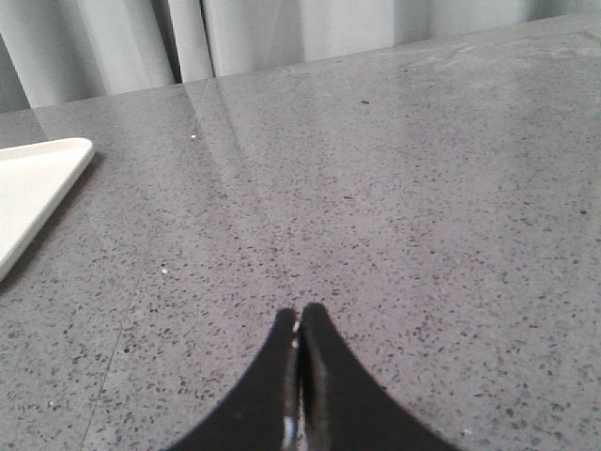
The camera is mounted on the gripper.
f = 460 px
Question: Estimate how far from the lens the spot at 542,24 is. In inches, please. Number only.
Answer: 23

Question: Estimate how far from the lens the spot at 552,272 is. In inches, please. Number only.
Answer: 8

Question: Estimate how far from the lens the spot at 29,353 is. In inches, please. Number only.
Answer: 8

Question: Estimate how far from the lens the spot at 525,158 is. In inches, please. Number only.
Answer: 12

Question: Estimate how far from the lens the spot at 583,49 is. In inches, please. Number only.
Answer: 18

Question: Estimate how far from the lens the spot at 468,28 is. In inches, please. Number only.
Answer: 24

